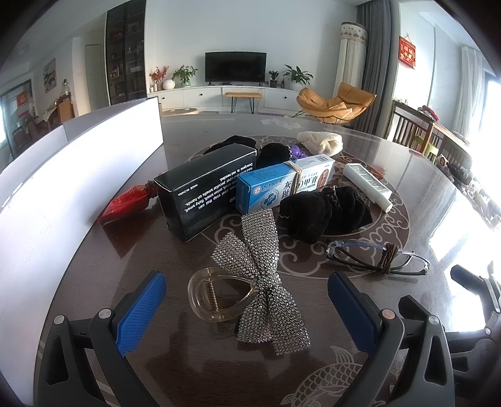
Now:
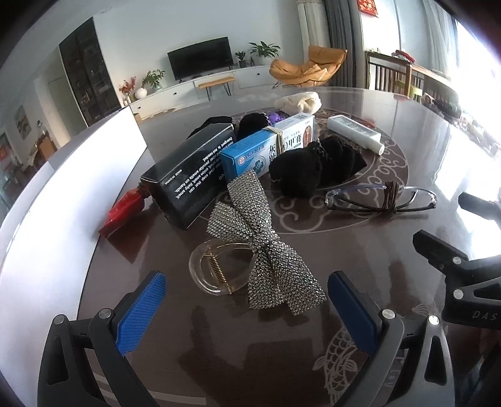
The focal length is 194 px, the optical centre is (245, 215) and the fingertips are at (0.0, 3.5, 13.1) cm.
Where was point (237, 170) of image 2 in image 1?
[250, 199]
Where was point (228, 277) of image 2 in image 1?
[221, 305]
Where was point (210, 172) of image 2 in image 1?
[223, 193]
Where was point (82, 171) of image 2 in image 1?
[94, 152]
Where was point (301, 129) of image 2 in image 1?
[319, 171]
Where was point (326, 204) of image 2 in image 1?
[326, 253]
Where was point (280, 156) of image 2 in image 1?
[295, 195]
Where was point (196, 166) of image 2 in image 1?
[212, 184]
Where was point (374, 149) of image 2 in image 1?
[382, 205]
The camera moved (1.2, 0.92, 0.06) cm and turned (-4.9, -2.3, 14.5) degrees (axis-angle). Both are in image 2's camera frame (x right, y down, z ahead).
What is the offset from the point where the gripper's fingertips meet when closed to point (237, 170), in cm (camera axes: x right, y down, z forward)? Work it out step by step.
Same point in image 1: (250, 199)
Lens distortion: small
Without the rotation = (250, 199) rotated by (4.9, 2.3, -14.5) degrees = (251, 181)
Disparity in x = 251 − 237 = 14 px
Pixels from centre = 251 − 245 = 6 px
Depth = (focal length × move right − pixels from centre × move ahead) / disparity = (194 × 1.2 − 6 × 0.06) / 14 = (232.8 − 0.36) / 14 = 232.44 / 14 = 16.6 cm
Right of the camera = (x − centre x) × depth / focal length = (237 − 245) × 16.6 / 194 = -0.7 cm
Down from the camera = (y − centre y) × depth / focal length = (170 − 215) × 16.6 / 194 = -3.9 cm
From the fingertips = (right, down, depth) − fingertips = (-0.7, -3.9, 16.6) − (0.0, 3.5, 13.1) = (-0.7, -7.4, 3.5) cm
Between the fingers? no
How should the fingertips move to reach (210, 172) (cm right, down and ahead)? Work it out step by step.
Same point in image 1: (223, 193)
Lens distortion: small
Without the rotation = (223, 193) rotated by (4.9, 2.3, -14.5) degrees = (224, 182)
Disparity in x = 224 − 210 = 14 px
Pixels from centre = 224 − 245 = -21 px
Depth = (focal length × move right − pixels from centre × move ahead) / disparity = (194 × 1.2 − (-21) × 0.06) / 14 = (232.8 − (-1.26)) / 14 = 234.06 / 14 = 16.7 cm
Right of the camera ≈ -3.1 cm
Down from the camera ≈ -3.9 cm
From the fingertips = (right, down, depth) − fingertips = (-3.1, -3.9, 16.7) − (0.0, 3.5, 13.1) = (-3.1, -7.4, 3.6) cm
Between the fingers? no
